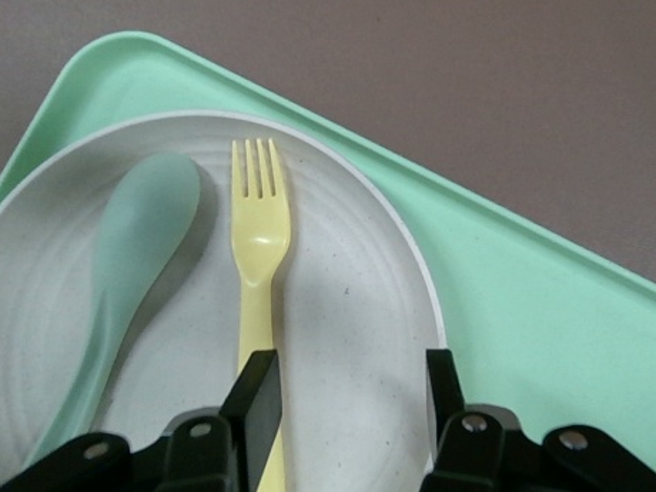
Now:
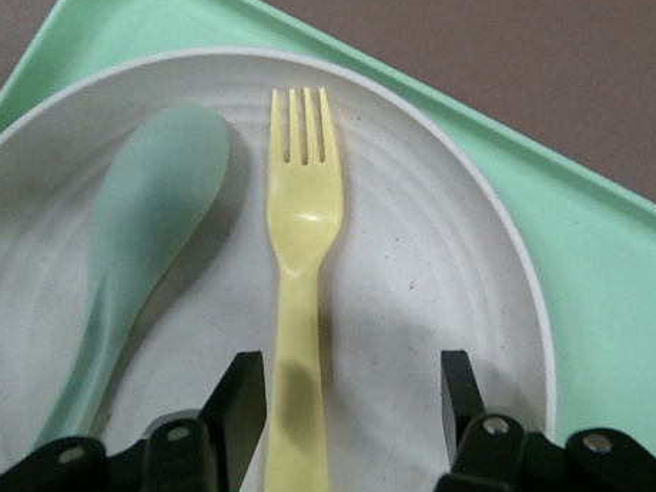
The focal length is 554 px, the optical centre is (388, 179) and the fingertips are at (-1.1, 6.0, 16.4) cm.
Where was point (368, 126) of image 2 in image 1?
[308, 167]
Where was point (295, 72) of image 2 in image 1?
[249, 127]
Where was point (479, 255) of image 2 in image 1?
[396, 267]
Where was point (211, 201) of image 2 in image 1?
[187, 228]
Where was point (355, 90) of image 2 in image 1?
[295, 141]
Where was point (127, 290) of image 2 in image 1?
[123, 300]
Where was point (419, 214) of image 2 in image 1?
[351, 235]
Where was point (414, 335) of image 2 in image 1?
[349, 331]
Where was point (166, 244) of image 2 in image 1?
[152, 264]
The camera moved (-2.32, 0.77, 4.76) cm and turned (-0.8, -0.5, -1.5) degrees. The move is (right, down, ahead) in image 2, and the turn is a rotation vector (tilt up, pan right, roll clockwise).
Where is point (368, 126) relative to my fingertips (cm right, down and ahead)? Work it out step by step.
In image 1: (308, 167)
Lens distortion: small
Without the rotation = (308, 167) rotated by (0.8, 0.5, 1.5) degrees = (313, 157)
Disparity in x = 313 - 368 = -55 px
Pixels from centre = 313 - 388 = -75 px
Depth = (focal length * move right - pixels from centre * move ahead) / disparity = (554 * (-2.32) - (-75) * 4.76) / (-55) = (-1285.28 - (-357)) / (-55) = -928.28 / (-55) = 16.9 cm
Right of the camera = (x - centre x) * depth / focal length = (368 - 388) * 16.9 / 554 = -0.6 cm
Down from the camera = (y - centre y) * depth / focal length = (126 - 179) * 16.9 / 554 = -1.6 cm
From the fingertips = (right, down, depth) - fingertips = (-0.6, -1.6, 16.9) - (-1.1, 6.0, 16.4) = (0.5, -7.6, 0.5) cm
Between the fingers? no
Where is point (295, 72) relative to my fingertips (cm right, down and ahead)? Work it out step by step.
In image 1: (249, 127)
Lens distortion: small
Without the rotation = (249, 127) rotated by (0.8, 0.5, 1.5) degrees = (255, 116)
Disparity in y = 116 - 72 = 44 px
Pixels from centre = 116 - 179 = -63 px
Depth = (focal length * move down - pixels from centre * move ahead) / disparity = (554 * 0.77 - (-63) * 4.76) / 44 = (426.58 - (-299.88)) / 44 = 726.46 / 44 = 16.5 cm
Right of the camera = (x - centre x) * depth / focal length = (295 - 388) * 16.5 / 554 = -2.8 cm
Down from the camera = (y - centre y) * depth / focal length = (72 - 179) * 16.5 / 554 = -3.2 cm
From the fingertips = (right, down, depth) - fingertips = (-2.8, -3.2, 16.5) - (-1.1, 6.0, 16.4) = (-1.7, -9.2, 0.1) cm
Between the fingers? no
